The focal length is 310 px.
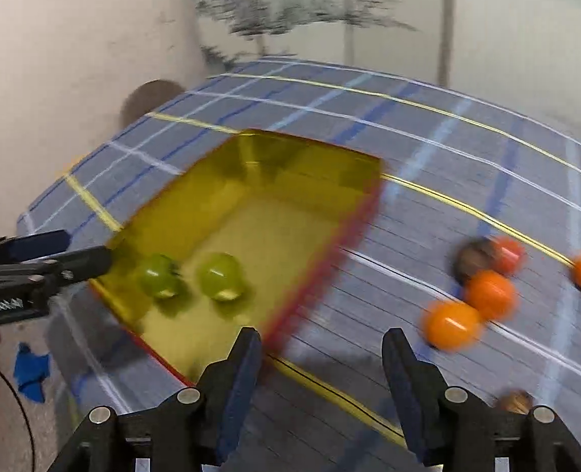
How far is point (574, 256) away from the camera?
214 mm

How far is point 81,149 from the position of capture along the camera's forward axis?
139.2cm

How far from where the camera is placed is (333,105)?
18.52 inches

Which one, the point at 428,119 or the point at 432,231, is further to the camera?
the point at 428,119

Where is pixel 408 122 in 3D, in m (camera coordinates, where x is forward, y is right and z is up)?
(0.406, 0.167, 0.166)

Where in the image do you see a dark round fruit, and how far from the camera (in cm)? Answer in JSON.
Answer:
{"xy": [472, 261], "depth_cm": 20.7}

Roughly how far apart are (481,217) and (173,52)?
1882 mm

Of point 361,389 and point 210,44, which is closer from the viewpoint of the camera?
point 361,389

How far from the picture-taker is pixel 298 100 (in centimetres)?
49.8

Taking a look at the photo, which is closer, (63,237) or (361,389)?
(361,389)

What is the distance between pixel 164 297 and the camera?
24.5cm

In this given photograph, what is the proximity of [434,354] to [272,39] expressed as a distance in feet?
4.95

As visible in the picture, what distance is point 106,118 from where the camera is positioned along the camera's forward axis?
1.42 meters

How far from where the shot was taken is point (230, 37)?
1.42 m

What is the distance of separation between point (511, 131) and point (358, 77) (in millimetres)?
312

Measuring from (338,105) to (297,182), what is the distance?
0.709 ft

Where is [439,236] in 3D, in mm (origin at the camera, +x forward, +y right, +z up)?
(258, 134, 1)

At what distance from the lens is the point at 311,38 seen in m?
1.15
